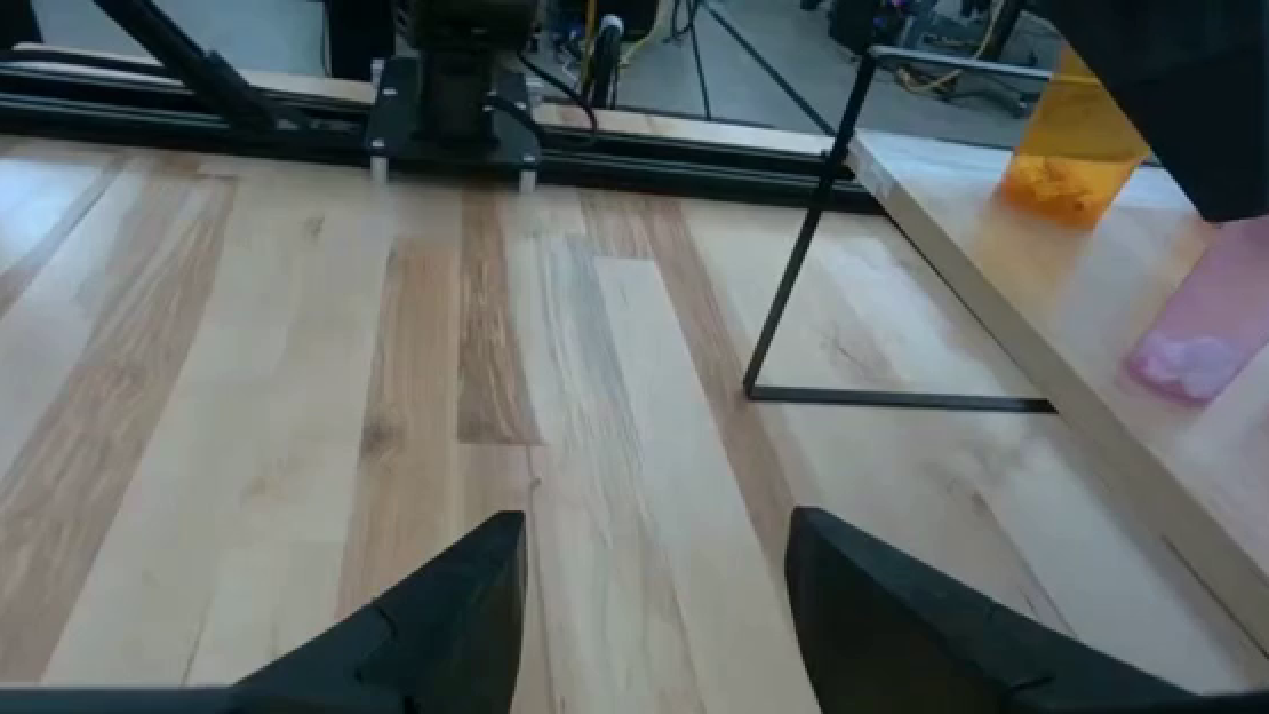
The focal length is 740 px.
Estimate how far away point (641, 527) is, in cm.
32.4
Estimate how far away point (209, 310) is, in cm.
38.9
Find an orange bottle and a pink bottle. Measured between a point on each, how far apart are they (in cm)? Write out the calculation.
Orange bottle: pixel (1080, 152), depth: about 26.1 cm
Pink bottle: pixel (1244, 294), depth: about 17.7 cm
Difference in the image plane: about 6.6 cm
Depth difference = 26.1 - 17.7 = 8.4 cm
Straight-line distance = sqrt(difference in the image plane^2 + depth difference^2) = sqrt(6.6^2 + 8.4^2) = 10.7 cm
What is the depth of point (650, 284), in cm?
48.1
